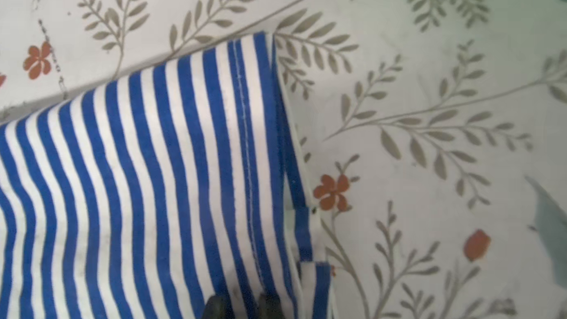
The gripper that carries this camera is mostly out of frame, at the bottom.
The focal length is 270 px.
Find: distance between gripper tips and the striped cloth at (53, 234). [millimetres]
It's 83 mm.

